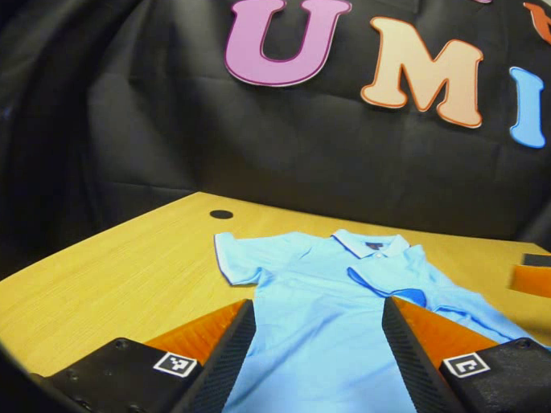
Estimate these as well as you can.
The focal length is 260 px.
Judge whether pixel column 426, row 166 lies more than 50 inches away from the camera. (yes/no) -> No.
Find the distance between pixel column 278, row 179 and the camera. Measure in inches. Use a full sentence. -> Pixel column 278, row 179 lies at roughly 25.5 inches from the camera.
What's the distance from my viewpoint to pixel column 339, row 123? Measure in inches. Use a full sentence. -> Seen from the camera, pixel column 339, row 123 lies at a depth of 22.4 inches.
Now find how far pixel column 388, row 111 is from pixel column 499, row 260. Measure in inches. Use a full sentence. -> Going straight from pixel column 499, row 260 to pixel column 388, row 111 covers 19.0 inches.
Distance of pixel column 388, row 111 from camera < 31 inches? (yes/no) -> Yes.
Tell me which of pixel column 413, row 282 and pixel column 298, row 342 is more distant from the lens. Use a full sentence. -> Measured from the camera, the farther of pixel column 413, row 282 and pixel column 298, row 342 is pixel column 413, row 282.
